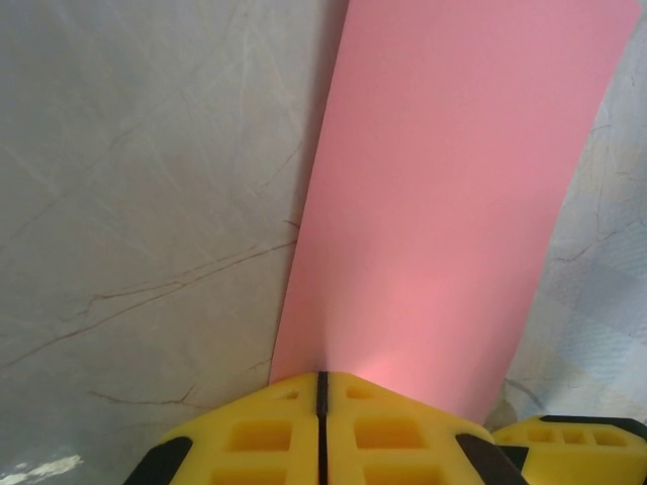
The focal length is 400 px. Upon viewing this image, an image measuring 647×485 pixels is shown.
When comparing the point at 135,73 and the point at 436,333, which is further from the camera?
the point at 436,333

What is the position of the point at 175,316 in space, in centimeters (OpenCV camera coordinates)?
(-2.4, 1.2, 6.6)

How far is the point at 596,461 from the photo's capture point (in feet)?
0.47

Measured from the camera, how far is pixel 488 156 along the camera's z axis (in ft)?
0.31

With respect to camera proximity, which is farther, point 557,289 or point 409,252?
point 557,289

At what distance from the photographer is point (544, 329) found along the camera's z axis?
160 millimetres

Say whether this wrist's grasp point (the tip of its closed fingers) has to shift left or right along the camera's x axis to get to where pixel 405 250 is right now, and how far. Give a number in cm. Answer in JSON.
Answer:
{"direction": "right", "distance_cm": 2.0}

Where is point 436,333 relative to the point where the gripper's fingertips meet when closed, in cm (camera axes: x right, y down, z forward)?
(3.3, -0.9, 2.1)

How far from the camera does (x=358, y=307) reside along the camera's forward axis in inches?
3.57

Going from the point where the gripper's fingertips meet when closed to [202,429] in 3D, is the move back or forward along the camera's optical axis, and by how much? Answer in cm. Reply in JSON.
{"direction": "back", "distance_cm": 2.7}

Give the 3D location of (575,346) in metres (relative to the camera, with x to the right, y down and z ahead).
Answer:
(0.126, 0.050, 0.192)

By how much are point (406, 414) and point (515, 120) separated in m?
0.07

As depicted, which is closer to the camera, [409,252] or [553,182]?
[409,252]

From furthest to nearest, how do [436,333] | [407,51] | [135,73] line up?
[436,333]
[407,51]
[135,73]

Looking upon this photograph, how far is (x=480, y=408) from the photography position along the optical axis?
6.10 inches

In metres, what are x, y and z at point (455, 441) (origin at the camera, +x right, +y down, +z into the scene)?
(0.022, 0.031, 0.062)

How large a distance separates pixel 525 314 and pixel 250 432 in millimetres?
113

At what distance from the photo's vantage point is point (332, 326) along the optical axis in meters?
0.09

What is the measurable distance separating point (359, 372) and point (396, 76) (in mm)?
69

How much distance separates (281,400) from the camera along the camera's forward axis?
0.248ft

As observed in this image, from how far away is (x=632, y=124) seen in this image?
0.13 m

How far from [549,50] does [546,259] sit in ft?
0.23

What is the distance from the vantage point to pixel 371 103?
7.1cm

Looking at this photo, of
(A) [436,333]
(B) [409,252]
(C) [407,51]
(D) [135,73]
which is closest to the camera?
(D) [135,73]

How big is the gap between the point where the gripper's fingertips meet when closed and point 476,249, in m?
0.06

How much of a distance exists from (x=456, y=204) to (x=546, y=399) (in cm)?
15.9

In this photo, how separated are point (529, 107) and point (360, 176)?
0.05 m
